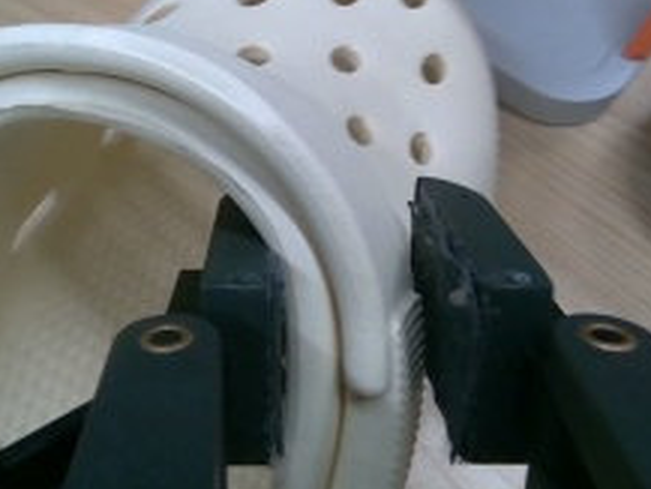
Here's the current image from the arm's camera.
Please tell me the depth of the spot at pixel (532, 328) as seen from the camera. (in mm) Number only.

76

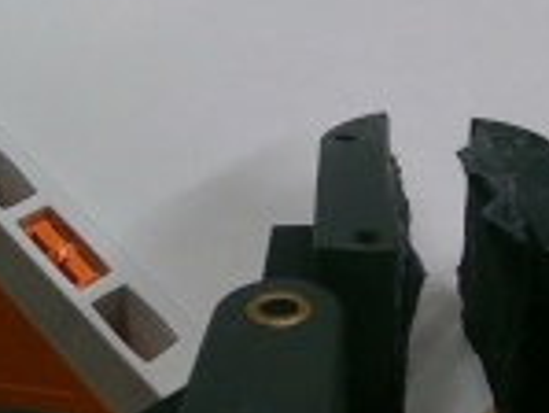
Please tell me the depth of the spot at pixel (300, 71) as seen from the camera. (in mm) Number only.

125

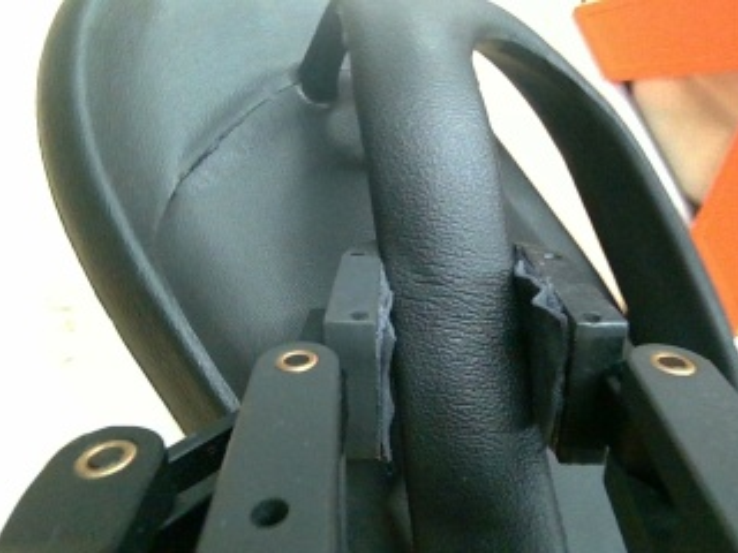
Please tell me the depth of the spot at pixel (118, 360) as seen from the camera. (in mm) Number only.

116

